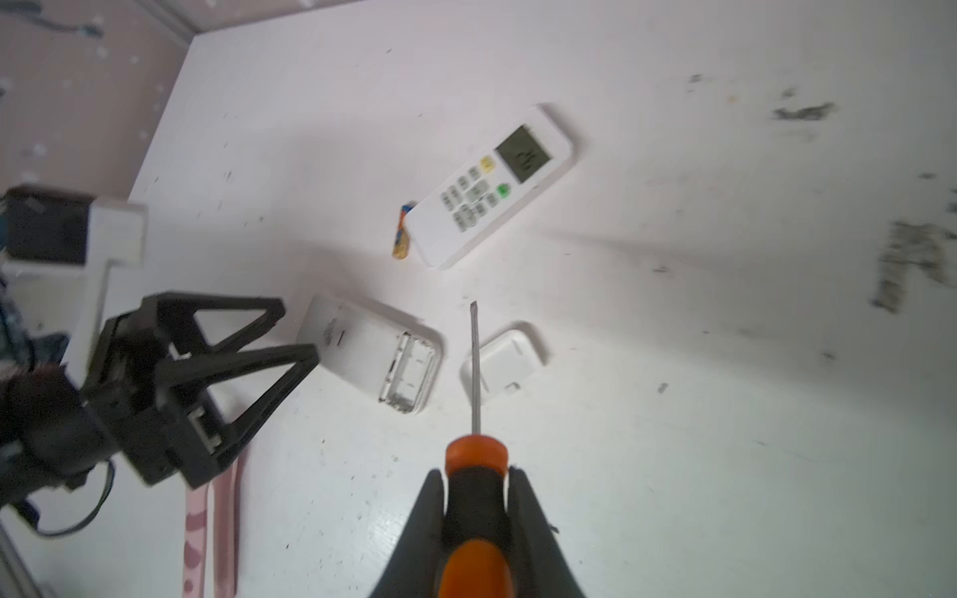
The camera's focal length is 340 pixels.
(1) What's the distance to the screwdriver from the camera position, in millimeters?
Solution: Roughly 70 mm.
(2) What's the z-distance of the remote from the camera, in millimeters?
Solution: The remote sits about 247 mm away.
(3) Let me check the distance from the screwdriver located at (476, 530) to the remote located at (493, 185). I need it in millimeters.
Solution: Best guess: 214 mm.
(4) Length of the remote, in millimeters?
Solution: It's 131 mm long.
